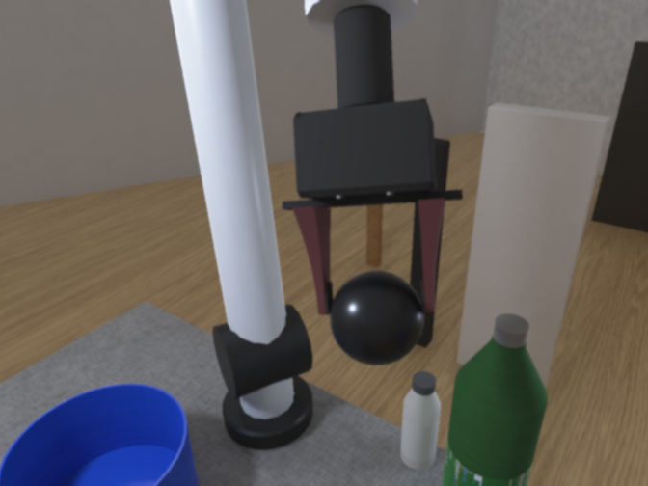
[request] What distance separates the ball at 376,317 from the camera? Round it. Answer in a sentence.
[reply] Its depth is about 32 cm.
[request] Depth of the bottle at 496,412 from the viewer? Round it. Tell me briefly.
[reply] Around 45 cm.
[request] Could you figure out which of the spot at 561,380 and the spot at 35,343 is farther away? Answer in a sentence.
[reply] I think the spot at 35,343.
[request] More than 100 cm between the camera and the spot at 417,413?
[reply] No.
[request] What is the distance between the camera and the spot at 464,259? Round it. Tell me briefly.
[reply] Approximately 264 cm.
[request] What's the camera depth reading for the spot at 87,401? Round it. Answer in a sentence.
[reply] The spot at 87,401 sits about 67 cm away.
[request] Please give distance of the spot at 561,380 from the ball at 376,317. Round it. Tell me briefly.
[reply] ~180 cm
[request] Which is farther out, the spot at 40,286 or the spot at 313,375? Answer in a sentence.
[reply] The farther one is the spot at 40,286.
